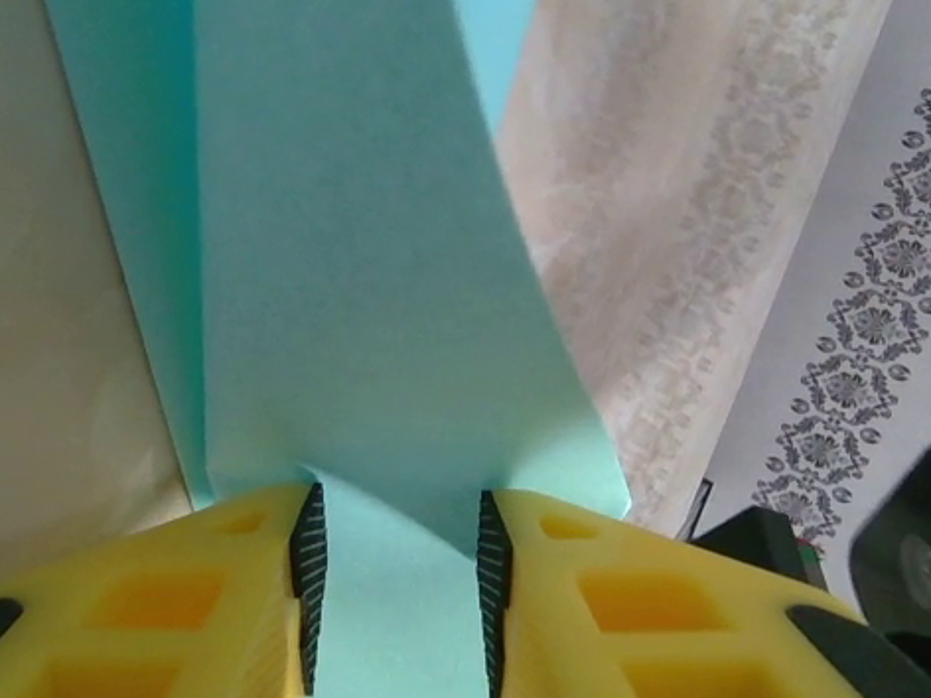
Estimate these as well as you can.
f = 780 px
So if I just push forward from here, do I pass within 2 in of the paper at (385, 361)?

Yes

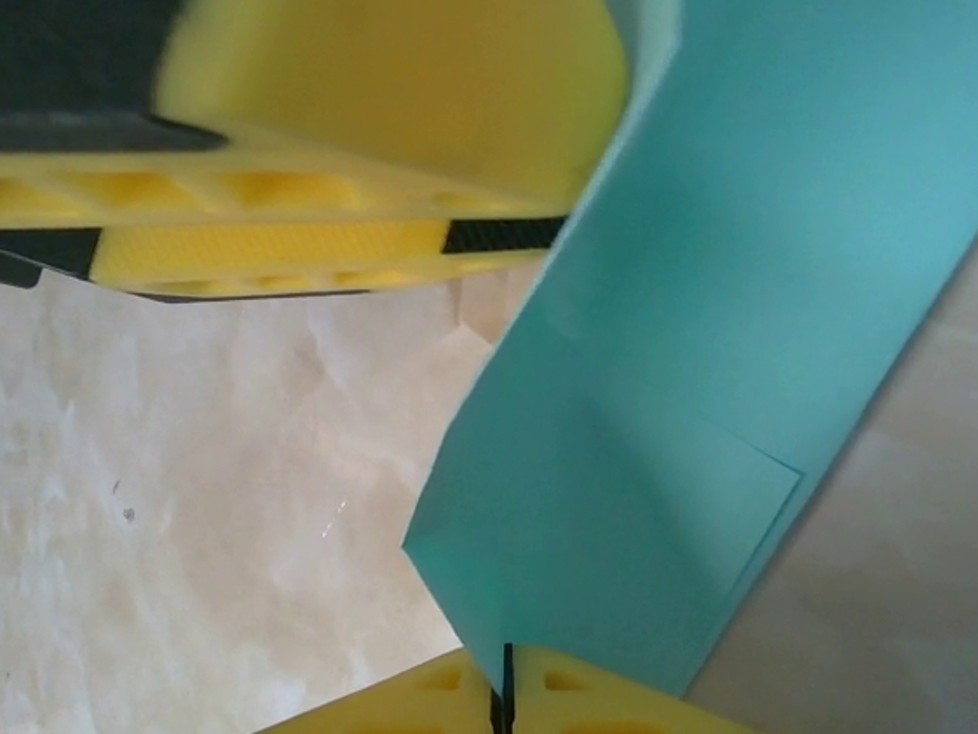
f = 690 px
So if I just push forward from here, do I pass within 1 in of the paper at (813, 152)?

No

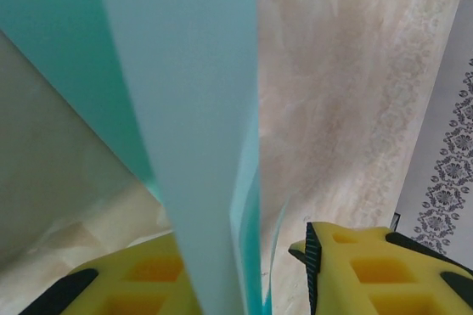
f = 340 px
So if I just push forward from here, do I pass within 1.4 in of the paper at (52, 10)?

No

